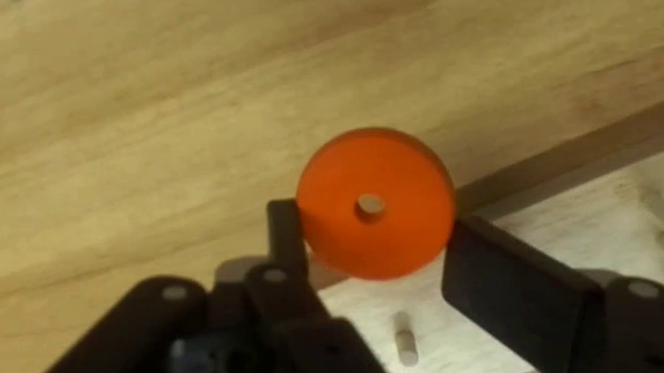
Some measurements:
> am i right that the surface at (614, 341) is further from camera than the surface at (400, 164)
no
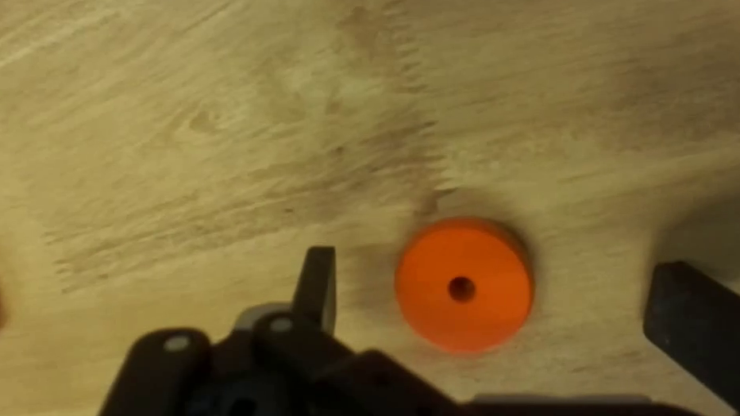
> am i right that the surface at (513, 321) is further from camera than the surface at (190, 304)
no
